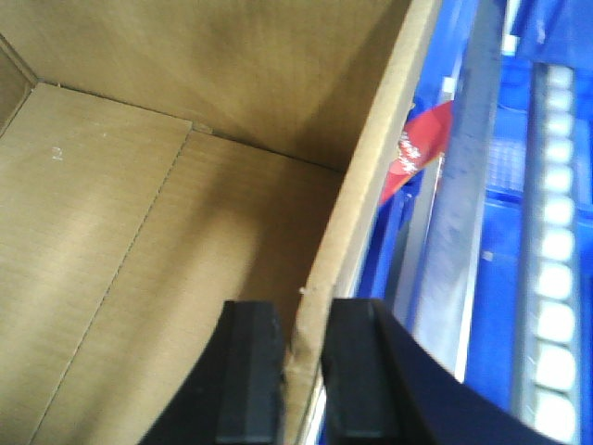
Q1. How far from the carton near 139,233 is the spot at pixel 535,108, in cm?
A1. It comes to 41.3 cm.

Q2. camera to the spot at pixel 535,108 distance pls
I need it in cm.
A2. Roughly 48.5 cm from the viewpoint.

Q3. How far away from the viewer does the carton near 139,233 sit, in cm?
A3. Its depth is about 32.5 cm.

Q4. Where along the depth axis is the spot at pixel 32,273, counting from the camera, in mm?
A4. 313 mm.

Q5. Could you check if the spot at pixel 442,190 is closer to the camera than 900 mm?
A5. yes

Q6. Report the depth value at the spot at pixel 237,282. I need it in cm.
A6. About 30.7 cm.

